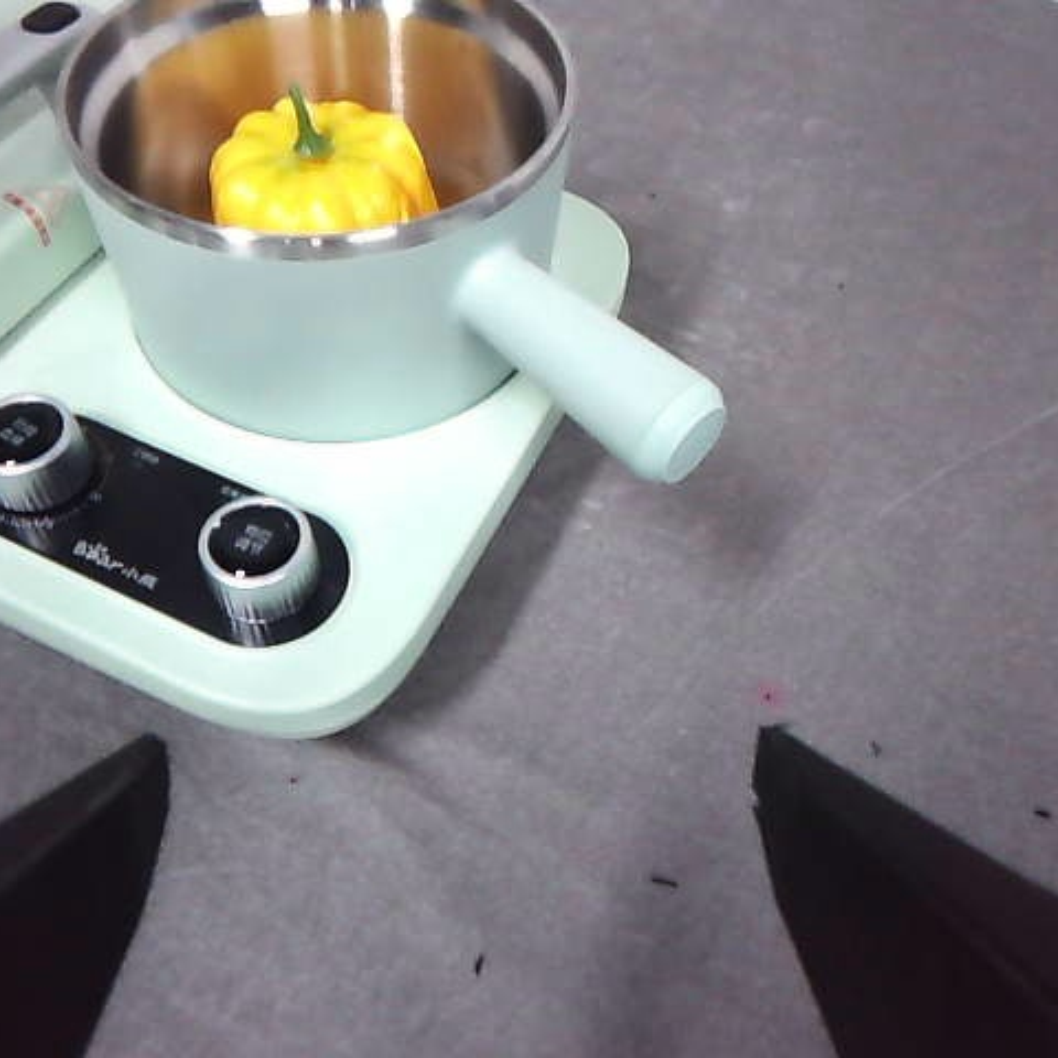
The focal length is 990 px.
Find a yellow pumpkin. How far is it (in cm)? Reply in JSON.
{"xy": [320, 168], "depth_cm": 33.6}
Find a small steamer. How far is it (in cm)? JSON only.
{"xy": [333, 309], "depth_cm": 28.2}
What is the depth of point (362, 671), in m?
0.28
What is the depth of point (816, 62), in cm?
56.6
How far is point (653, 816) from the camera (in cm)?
31.7
